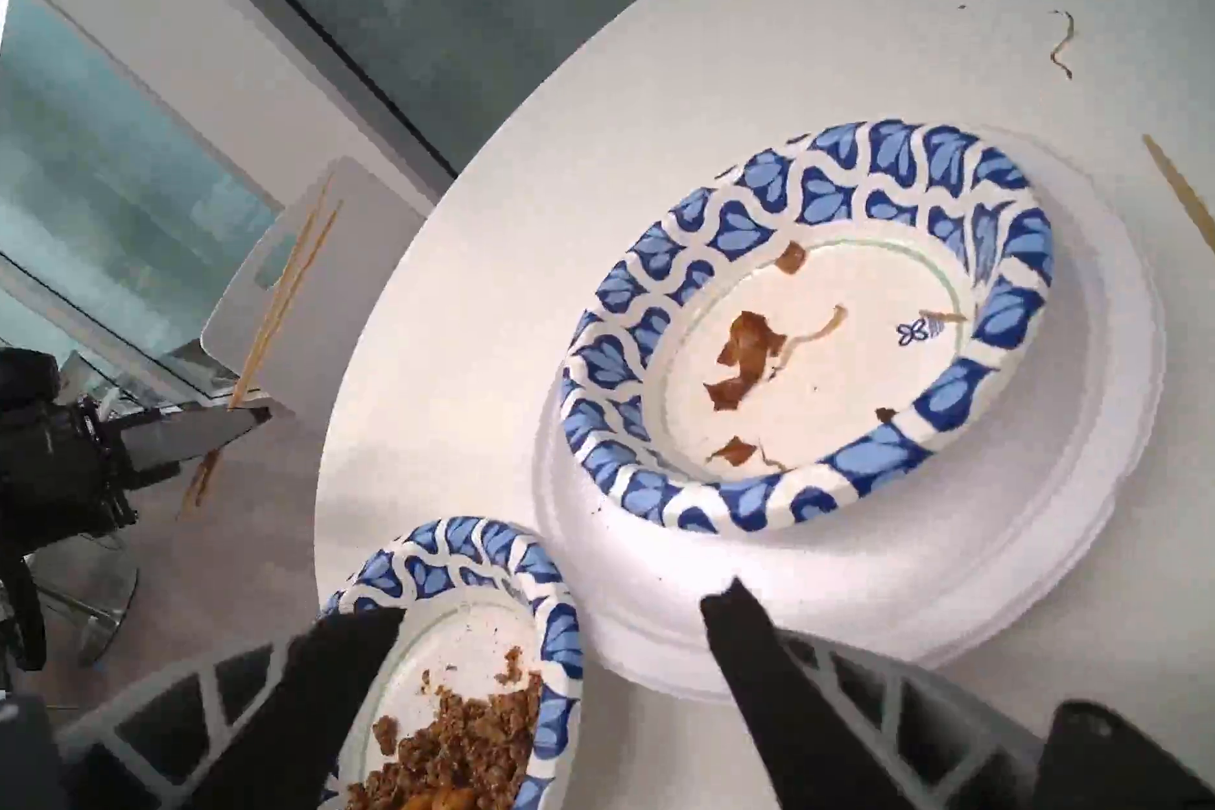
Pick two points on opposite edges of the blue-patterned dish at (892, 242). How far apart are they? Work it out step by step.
Physical size ≈ 16.9 cm
Edges: (579, 464), (1032, 192)
Size in pixels = √((1032 - 579)² + (464 - 192)²) = 528 px
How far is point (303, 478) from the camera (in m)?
2.533
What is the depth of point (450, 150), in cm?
128.4
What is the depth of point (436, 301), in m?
0.557
